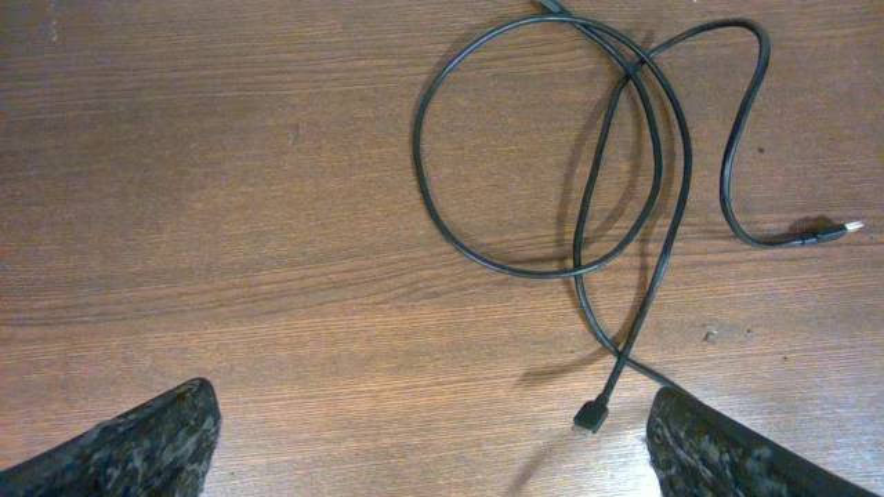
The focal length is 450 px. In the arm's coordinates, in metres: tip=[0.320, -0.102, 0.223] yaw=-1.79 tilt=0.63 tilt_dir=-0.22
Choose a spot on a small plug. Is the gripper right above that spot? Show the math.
Small plug: at (590, 416)
Where the gripper would land: (439, 351)
Error right in the image ≈ 0.107 m
Error up in the image ≈ -0.044 m
Image right, in the arm's axes = (cos(yaw), sin(yaw)) = (cos(-1.79), sin(-1.79)) = (-0.217, -0.976)
Image up, in the arm's axes = (-sin(yaw), cos(yaw)) = (0.976, -0.217)
Move = error right × image right + error up × image up = 0.107 × (-0.217, -0.976) + (-0.044) × (0.976, -0.217) = (-0.066, -0.095) m
Goal = tip + move = (0.320, -0.102) + (-0.066, -0.095) = (0.254, -0.197) m
Length of the move = √((-0.066)² + (-0.095)²) = 0.116 m
Lined up (within 0.02 m)? 0.116 ≥ 0.02, so no
